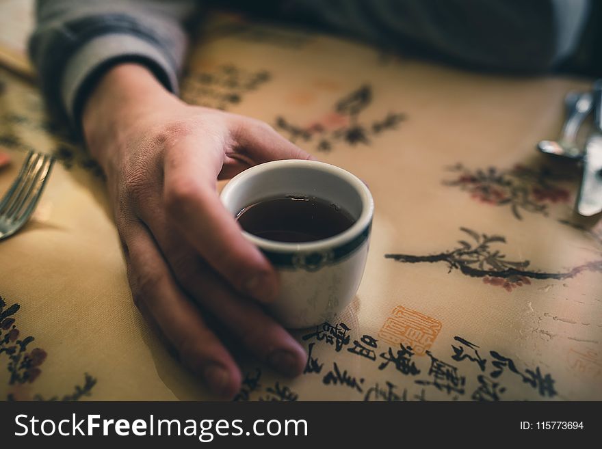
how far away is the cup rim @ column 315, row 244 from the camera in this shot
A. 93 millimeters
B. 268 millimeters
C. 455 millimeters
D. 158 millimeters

B

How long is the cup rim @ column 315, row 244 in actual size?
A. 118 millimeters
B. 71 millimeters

B

